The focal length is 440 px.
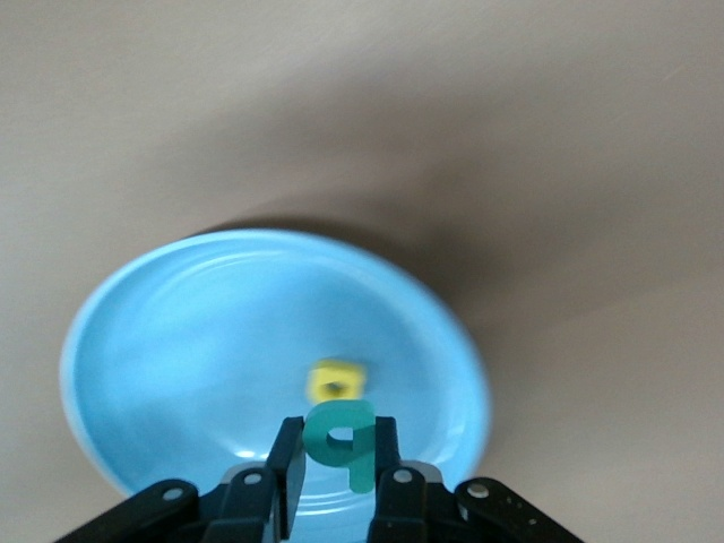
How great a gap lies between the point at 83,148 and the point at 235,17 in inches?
3.26

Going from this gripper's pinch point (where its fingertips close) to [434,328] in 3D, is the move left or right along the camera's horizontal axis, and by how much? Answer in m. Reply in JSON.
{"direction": "right", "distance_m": 0.040}

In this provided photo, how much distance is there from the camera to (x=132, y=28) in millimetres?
159

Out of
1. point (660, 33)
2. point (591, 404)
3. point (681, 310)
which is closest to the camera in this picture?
point (660, 33)

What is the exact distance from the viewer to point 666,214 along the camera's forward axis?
0.185 m

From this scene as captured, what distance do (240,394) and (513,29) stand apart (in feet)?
0.663

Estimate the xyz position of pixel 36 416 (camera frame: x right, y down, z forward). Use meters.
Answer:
(-0.182, 0.078, 0.241)

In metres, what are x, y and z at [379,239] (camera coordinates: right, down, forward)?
(0.006, -0.016, 0.192)

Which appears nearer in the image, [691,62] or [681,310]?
[691,62]

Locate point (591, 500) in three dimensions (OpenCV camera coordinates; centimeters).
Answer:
(13.5, 13.4, 26.1)

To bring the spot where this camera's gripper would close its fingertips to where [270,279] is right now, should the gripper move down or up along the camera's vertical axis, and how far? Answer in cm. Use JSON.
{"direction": "up", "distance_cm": 6.1}

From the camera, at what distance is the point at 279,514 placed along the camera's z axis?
123 mm

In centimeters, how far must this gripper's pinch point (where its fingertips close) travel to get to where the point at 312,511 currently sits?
11.5

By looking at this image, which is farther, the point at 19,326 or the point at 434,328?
the point at 19,326

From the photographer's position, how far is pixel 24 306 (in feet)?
0.691

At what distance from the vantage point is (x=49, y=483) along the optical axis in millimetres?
264

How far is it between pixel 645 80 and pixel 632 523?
0.256m

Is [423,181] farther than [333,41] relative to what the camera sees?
Yes

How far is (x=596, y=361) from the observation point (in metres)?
0.218

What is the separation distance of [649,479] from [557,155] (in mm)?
203

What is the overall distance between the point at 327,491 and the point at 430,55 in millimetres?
227

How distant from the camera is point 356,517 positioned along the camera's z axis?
0.246 metres

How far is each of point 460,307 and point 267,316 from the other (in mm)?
91

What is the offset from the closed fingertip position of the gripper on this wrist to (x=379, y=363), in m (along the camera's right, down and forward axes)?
(0.017, -0.020, 0.050)

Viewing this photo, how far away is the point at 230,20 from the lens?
0.158 metres

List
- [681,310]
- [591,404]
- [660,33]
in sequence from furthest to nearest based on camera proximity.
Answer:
[591,404] → [681,310] → [660,33]

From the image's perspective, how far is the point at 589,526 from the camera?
270 millimetres
